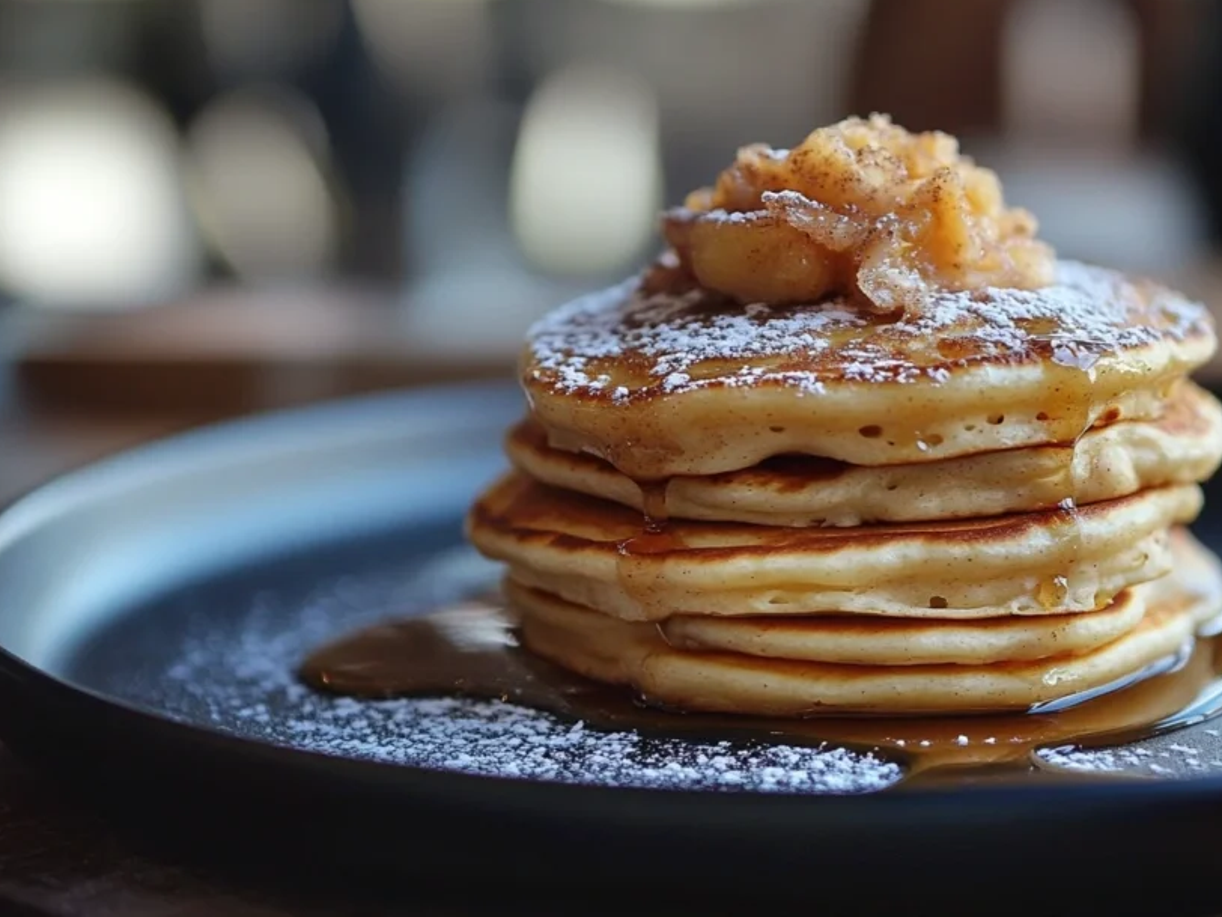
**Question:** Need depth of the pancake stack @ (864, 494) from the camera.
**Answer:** 35.2 centimetres

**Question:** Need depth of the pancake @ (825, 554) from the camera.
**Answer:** 34.6 centimetres

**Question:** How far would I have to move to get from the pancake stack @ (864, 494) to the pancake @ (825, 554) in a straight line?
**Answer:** 1.2 centimetres

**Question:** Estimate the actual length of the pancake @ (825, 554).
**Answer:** 10.0 centimetres

